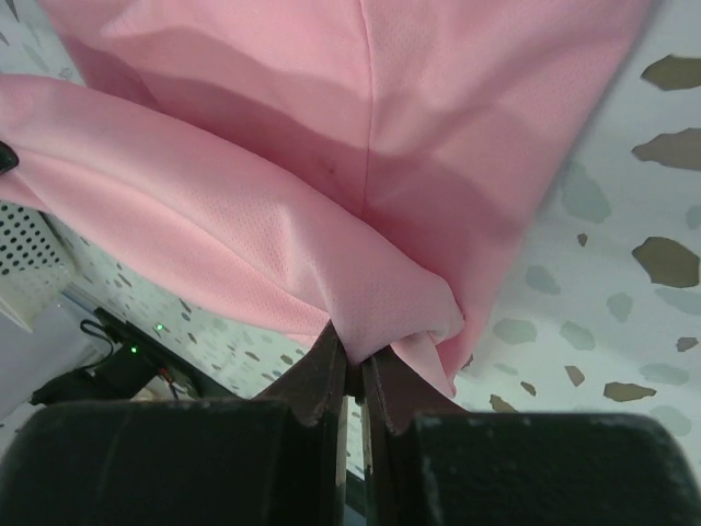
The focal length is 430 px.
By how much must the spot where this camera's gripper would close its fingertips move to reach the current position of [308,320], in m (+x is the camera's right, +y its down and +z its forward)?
(-0.016, 0.000, 0.002)

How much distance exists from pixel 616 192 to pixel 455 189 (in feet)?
0.160

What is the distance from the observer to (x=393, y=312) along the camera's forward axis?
11.5 cm

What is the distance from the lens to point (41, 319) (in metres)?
0.772

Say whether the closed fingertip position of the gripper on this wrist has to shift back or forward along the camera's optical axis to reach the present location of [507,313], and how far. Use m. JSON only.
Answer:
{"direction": "forward", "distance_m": 0.037}

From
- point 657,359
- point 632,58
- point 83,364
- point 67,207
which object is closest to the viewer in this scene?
point 632,58

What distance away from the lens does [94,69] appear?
0.206m

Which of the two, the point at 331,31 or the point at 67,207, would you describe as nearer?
the point at 331,31

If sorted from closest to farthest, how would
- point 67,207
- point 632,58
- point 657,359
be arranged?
point 632,58
point 657,359
point 67,207

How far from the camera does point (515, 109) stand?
0.124 metres

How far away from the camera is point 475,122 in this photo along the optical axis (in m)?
0.132

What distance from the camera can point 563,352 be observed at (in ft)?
0.599

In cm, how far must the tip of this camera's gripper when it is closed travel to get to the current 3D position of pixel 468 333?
5.6

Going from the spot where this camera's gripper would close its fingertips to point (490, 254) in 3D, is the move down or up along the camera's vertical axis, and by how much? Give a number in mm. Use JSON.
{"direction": "up", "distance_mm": 23}

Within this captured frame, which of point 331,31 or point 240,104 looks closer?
point 331,31

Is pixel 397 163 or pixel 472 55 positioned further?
pixel 397 163

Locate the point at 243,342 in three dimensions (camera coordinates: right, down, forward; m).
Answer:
(-0.104, 0.066, 0.389)

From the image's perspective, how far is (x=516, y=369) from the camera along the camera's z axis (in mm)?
208

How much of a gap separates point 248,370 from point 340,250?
35.1cm

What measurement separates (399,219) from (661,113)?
8.8cm

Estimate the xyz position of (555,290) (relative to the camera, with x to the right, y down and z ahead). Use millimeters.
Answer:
(75, 8, 164)

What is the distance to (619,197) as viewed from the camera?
12.9 centimetres

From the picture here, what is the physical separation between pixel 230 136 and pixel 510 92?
118 mm

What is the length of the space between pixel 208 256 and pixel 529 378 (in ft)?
0.514

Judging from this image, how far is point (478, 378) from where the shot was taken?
0.229m

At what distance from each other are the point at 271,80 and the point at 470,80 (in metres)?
0.079

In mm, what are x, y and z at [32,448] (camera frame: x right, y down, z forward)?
(-25, 13, 32)
